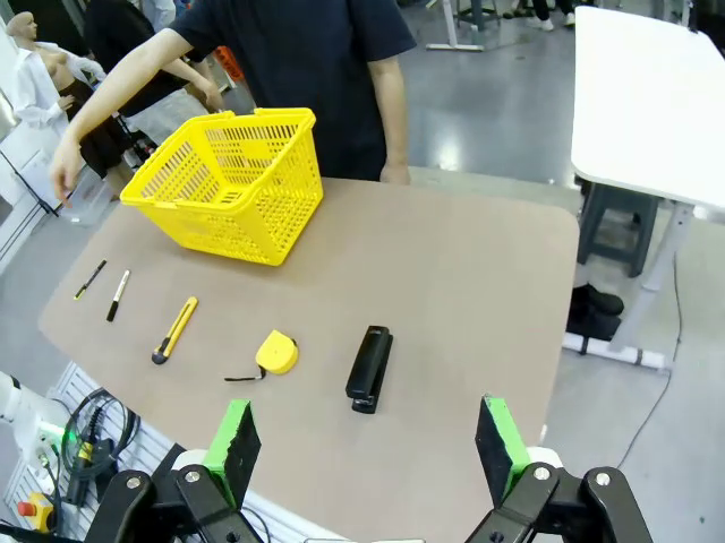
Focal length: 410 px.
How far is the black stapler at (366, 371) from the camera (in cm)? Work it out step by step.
Real size ≈ 11.9 cm
Opposite edges: (357, 410), (378, 326)
Size in pixels = √((378 − 357)² + (410 − 326)²) = 87 px
Depth = focal length × real size ÷ size in pixels = 410 × 11.9 ÷ 87 = 56.1 cm
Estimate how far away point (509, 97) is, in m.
2.446
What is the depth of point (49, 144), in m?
3.014
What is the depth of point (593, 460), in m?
1.157
